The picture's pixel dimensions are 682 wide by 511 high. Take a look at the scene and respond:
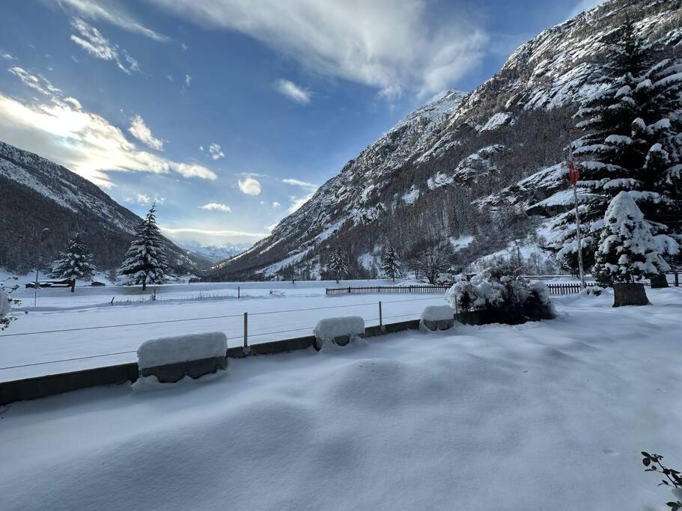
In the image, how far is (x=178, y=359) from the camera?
5.12 metres

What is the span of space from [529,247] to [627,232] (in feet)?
205

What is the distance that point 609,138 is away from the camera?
1480 centimetres

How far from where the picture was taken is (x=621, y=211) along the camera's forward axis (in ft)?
39.8

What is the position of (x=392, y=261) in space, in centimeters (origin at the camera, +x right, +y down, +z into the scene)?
(949, 110, 5528)

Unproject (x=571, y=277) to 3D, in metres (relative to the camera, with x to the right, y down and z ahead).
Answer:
(31.33, 3.05, 40.88)

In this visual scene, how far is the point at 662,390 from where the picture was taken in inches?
195

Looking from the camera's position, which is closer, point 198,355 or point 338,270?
point 198,355

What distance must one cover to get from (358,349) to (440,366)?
218cm

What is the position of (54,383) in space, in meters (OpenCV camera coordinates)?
(-4.34, 1.94, 4.55)

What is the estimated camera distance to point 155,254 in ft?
122

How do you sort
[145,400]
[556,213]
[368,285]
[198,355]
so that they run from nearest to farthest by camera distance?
[145,400] < [198,355] < [368,285] < [556,213]

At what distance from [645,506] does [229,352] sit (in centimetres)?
610

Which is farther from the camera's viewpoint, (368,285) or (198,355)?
(368,285)

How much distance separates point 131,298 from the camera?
2833 cm

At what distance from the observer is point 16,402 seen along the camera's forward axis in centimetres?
426

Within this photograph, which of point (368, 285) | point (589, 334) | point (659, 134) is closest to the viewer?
point (589, 334)

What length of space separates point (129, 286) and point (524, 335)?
4043 centimetres

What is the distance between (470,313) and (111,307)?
24244 millimetres

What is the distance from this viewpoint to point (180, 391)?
4.80 metres

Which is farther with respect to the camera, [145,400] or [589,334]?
[589,334]

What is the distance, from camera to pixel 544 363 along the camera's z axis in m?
5.86

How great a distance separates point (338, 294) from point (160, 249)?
23475mm
